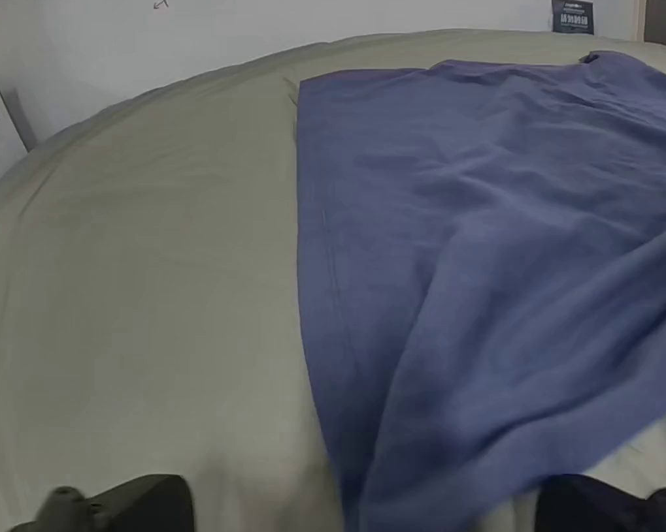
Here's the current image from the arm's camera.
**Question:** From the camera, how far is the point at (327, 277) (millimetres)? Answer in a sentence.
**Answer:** Looking through the camera, the point at (327, 277) is about 186 mm away.

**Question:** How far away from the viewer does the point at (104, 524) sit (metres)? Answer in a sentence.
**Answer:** Seen from the camera, the point at (104, 524) lies at a depth of 0.053 m.

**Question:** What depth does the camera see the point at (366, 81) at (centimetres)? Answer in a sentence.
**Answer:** Relative to the camera, the point at (366, 81) sits at a depth of 43.0 cm.

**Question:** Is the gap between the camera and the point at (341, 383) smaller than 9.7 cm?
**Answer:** No

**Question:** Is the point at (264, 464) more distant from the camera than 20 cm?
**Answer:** No

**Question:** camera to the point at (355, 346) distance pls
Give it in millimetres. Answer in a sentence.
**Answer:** The distance between the lens and the point at (355, 346) is 153 mm.

